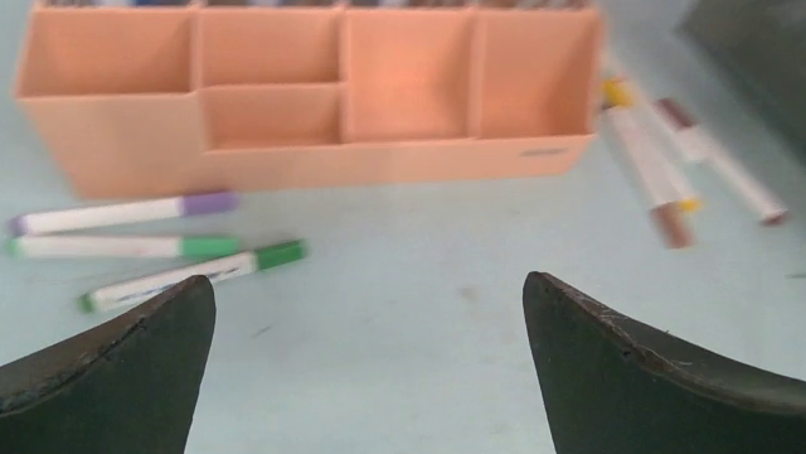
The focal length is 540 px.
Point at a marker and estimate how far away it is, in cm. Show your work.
Position in the image: (277, 257)
Edge pixels: (80, 305), (304, 249)
Size in pixels = √((304 − 80)² + (305 − 249)²) = 231 px
Physical size ≈ 12.4 cm
Depth = focal length × physical size / size in pixels = 540 × 12.4 / 231 = 29.0 cm
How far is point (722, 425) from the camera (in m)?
0.07
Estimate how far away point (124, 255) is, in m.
0.30
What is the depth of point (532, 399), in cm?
30.0
